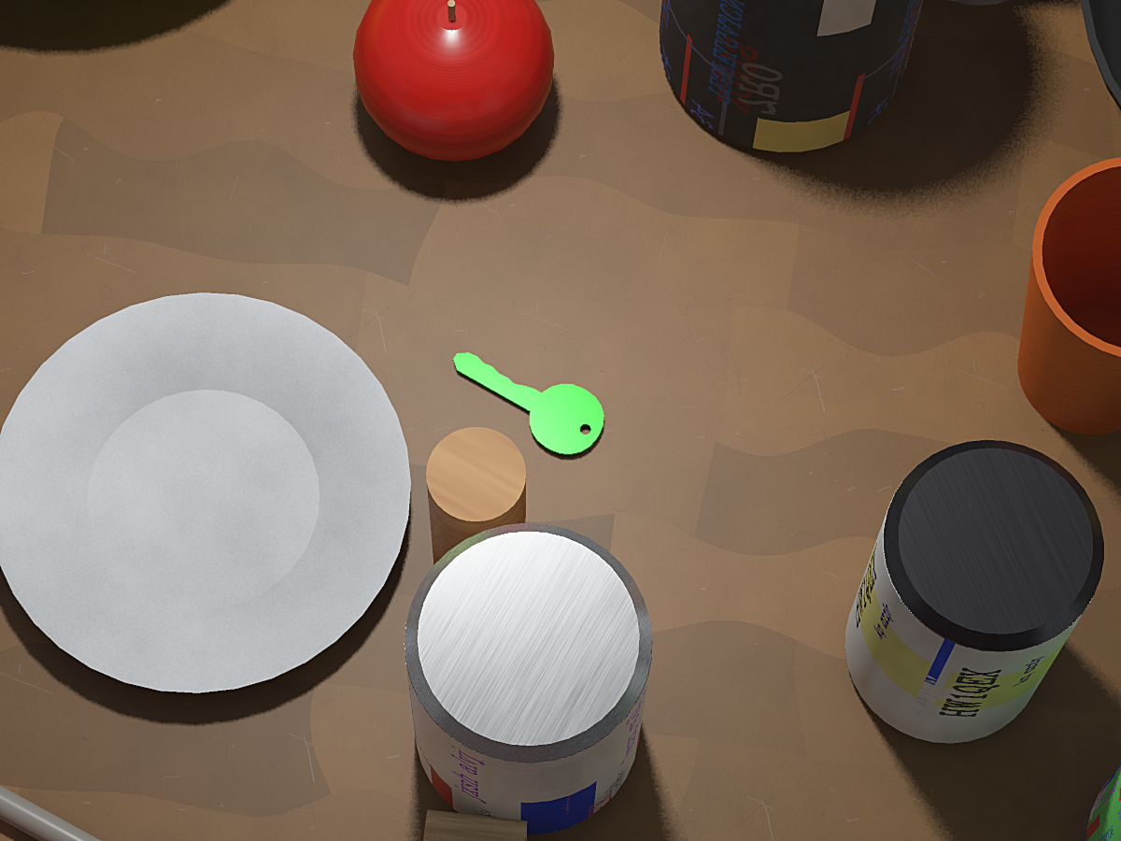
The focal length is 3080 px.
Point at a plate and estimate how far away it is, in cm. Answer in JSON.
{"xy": [201, 492], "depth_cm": 104.0}
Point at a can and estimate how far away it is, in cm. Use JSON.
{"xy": [972, 590], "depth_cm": 90.9}
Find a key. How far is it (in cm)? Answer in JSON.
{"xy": [545, 408], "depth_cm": 105.3}
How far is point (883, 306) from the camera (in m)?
1.071
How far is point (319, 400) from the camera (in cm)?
104.5
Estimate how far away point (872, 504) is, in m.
1.046
